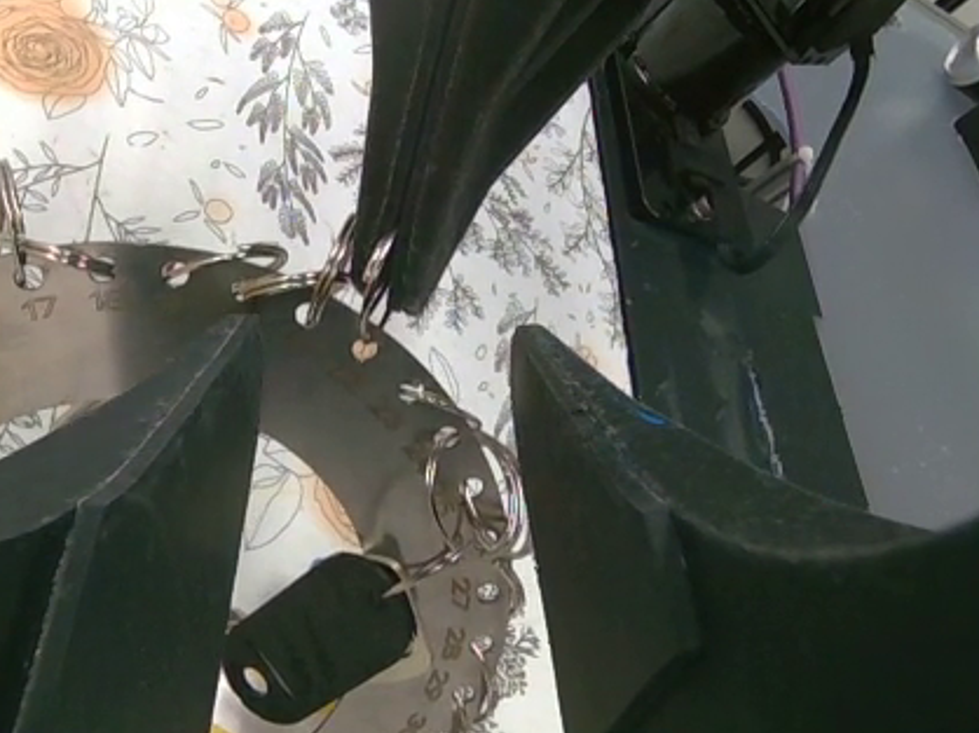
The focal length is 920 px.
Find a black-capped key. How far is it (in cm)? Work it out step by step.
Position in the image: (333, 626)
Edges: (237, 692), (387, 592)
Size in pixels = sqrt((387 - 237)**2 + (692 - 592)**2) = 180 px
Actual size ~ 3.3 cm
Distance from the camera = focal length * actual size / size in pixels = 920 * 3.3 / 180 = 16.9 cm
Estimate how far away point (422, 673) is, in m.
0.161
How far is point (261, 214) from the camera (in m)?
0.302
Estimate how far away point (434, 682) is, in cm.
16.1
